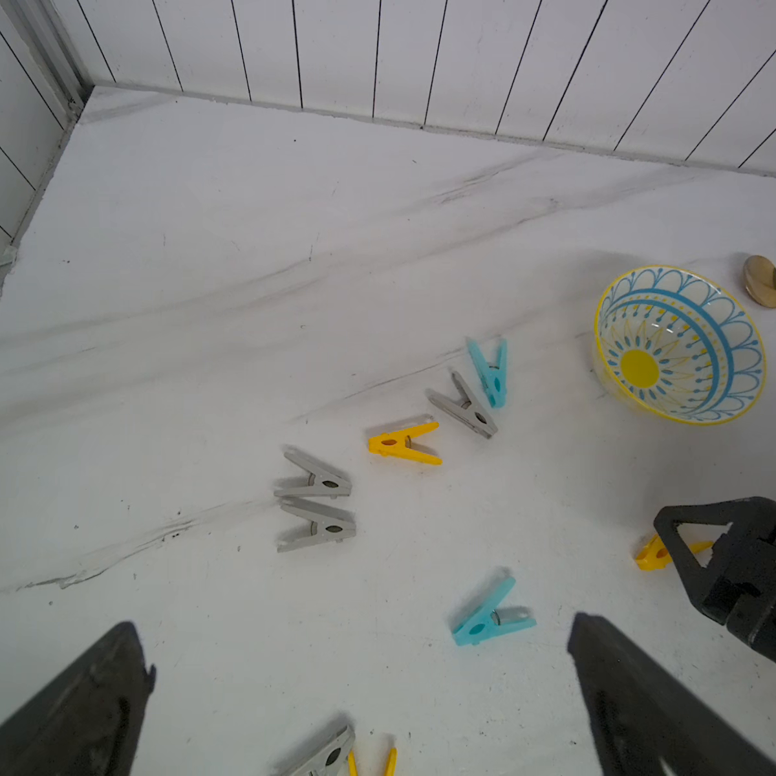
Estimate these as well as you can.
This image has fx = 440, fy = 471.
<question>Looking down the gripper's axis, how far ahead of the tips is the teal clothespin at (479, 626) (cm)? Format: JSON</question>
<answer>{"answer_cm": 13.0}</answer>
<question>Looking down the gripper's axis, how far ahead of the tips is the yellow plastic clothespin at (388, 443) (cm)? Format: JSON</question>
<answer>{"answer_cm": 21.7}</answer>
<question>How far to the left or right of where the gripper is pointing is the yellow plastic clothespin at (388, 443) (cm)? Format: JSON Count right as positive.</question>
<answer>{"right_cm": 3.4}</answer>
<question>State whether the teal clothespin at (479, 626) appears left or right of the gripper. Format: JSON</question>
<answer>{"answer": "right"}</answer>
